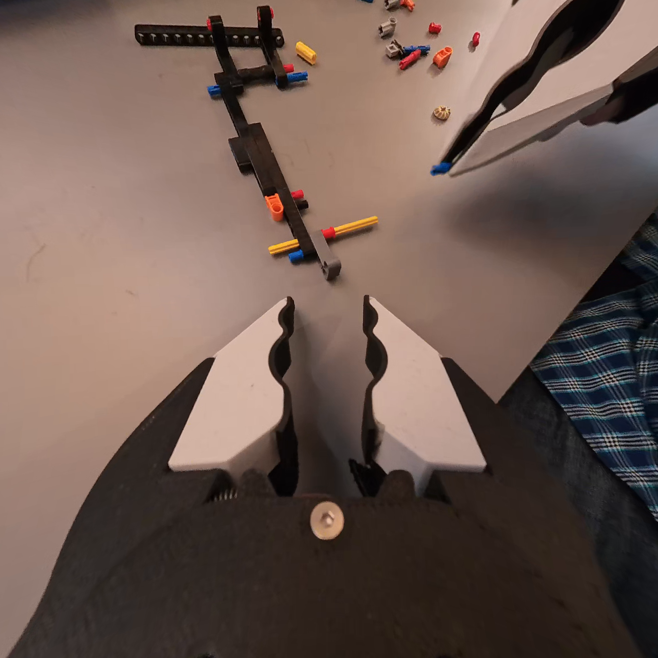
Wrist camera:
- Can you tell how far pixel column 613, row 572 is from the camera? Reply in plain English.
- Estimated at 15.5 cm.
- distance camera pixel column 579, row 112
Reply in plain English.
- It's about 12.2 cm away.
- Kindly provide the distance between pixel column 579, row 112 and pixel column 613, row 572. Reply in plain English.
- Looks like 24.0 cm.
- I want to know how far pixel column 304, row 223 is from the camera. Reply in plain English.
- The depth is 17.5 cm.
